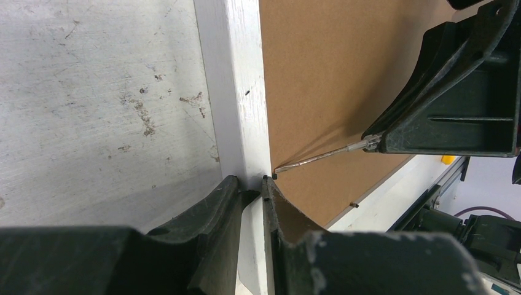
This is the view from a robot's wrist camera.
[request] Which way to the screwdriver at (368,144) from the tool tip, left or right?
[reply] My answer: right.
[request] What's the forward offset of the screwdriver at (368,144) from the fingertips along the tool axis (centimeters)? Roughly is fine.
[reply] 4 cm more.
